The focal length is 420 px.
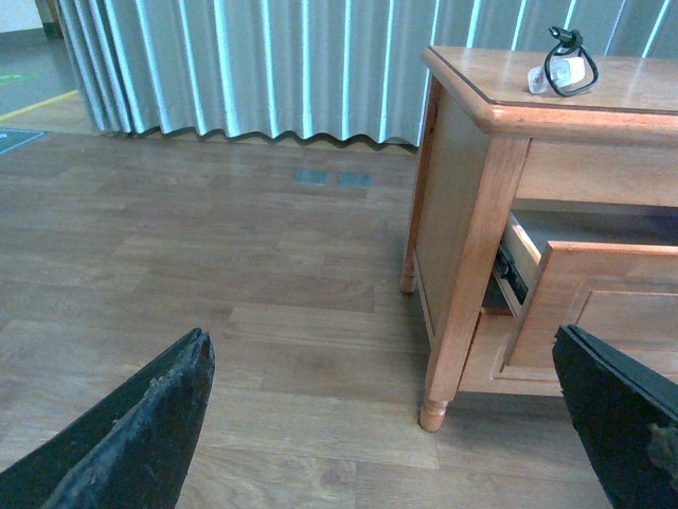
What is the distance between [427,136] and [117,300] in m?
0.746

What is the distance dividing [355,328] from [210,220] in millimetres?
624

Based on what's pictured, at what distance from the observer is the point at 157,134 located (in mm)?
1946

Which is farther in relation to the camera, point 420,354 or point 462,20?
point 462,20

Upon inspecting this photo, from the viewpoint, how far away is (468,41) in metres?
1.657

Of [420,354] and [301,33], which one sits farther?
[301,33]

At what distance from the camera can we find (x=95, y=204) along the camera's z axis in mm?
1327

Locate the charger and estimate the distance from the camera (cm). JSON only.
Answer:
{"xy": [561, 66], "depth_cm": 38.8}

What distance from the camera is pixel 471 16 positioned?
1.603 metres

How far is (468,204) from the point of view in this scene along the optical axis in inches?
18.16

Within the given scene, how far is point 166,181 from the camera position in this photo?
4.889 ft

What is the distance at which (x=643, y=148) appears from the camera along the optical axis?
0.398 m

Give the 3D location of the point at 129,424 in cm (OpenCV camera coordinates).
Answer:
(-3.3, 2.6, 6.6)

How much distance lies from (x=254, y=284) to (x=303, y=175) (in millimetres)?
692

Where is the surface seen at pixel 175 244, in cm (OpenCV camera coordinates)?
(-44.3, -4.4, 114.1)

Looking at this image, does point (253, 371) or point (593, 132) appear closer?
point (593, 132)

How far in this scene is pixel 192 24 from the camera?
5.322 feet

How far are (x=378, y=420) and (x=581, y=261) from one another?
1.497ft
